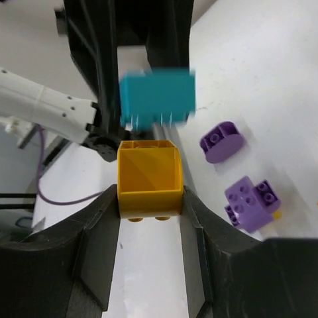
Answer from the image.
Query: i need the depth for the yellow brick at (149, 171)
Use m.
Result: About 0.13 metres.
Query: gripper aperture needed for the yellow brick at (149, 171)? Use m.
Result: About 0.03 metres.
